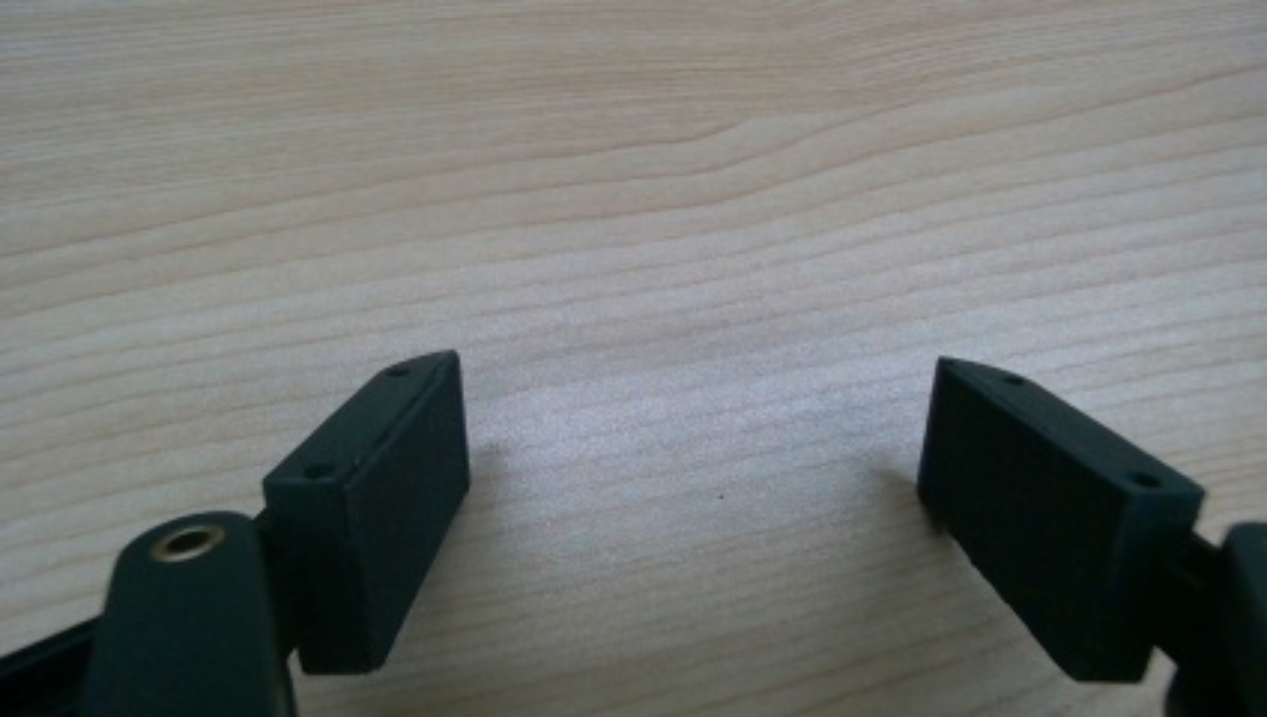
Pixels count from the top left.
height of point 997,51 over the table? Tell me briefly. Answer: Measured up from the table, point 997,51 is at 0.0 cm.
